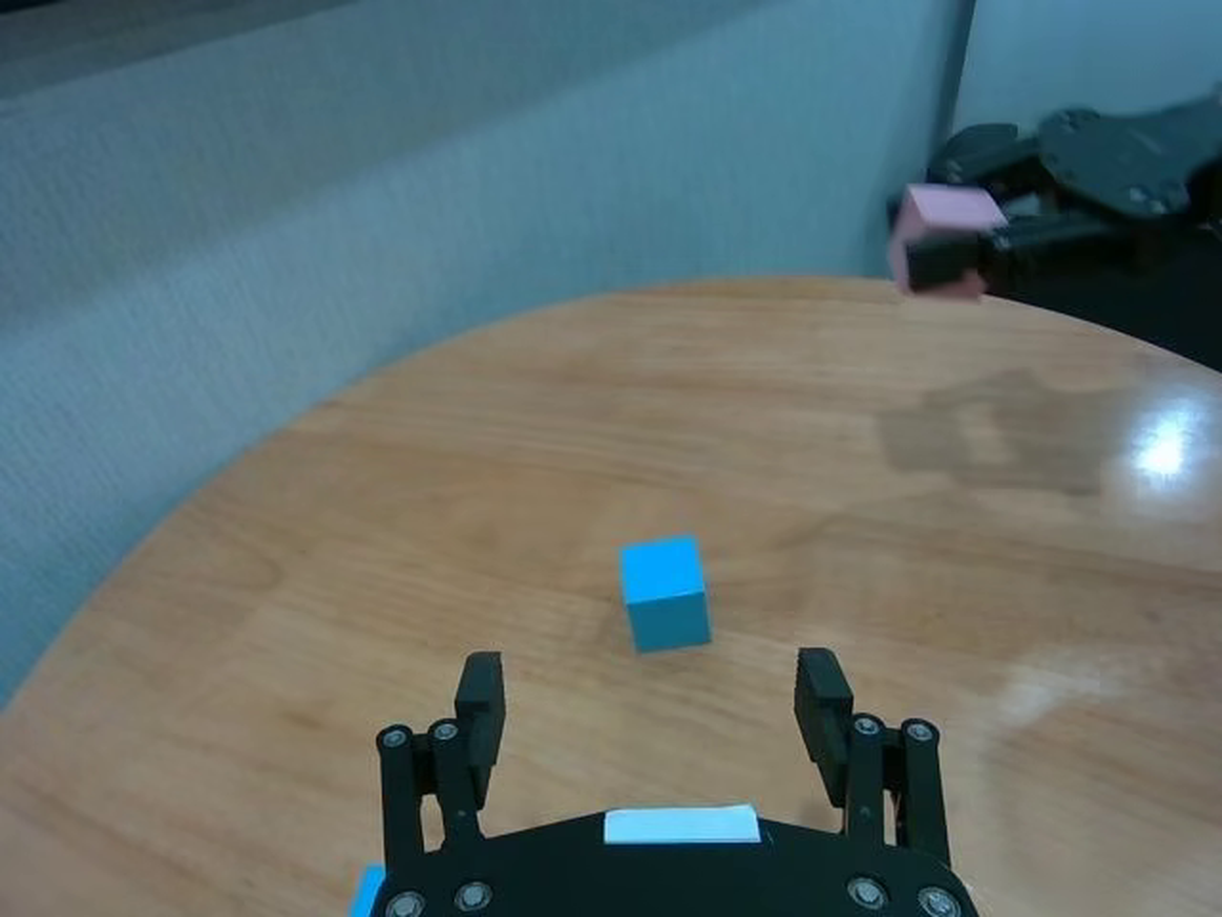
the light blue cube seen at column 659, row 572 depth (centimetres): 28.5
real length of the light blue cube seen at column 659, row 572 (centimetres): 4.1
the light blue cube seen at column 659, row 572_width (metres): 0.029
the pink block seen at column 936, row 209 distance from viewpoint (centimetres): 27.0
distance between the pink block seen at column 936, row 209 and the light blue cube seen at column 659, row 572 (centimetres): 16.7
